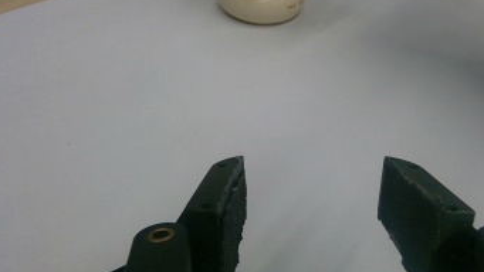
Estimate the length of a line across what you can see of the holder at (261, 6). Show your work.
Actual span ~ 8.7 cm
Edge pixels: (222, 8), (301, 8)
Span in the image = 301 - 222 = 79 px
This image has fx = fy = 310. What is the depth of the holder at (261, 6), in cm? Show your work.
Distance = focal length * actual span / span in the image = 310 * 8.7 / 79 = 34.1 cm
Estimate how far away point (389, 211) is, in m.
0.093
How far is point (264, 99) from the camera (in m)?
0.272
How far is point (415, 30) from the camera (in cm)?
36.8
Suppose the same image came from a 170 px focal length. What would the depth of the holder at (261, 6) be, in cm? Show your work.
Distance = focal length * actual span / span in the image = 170 * 8.7 / 79 = 18.7 cm
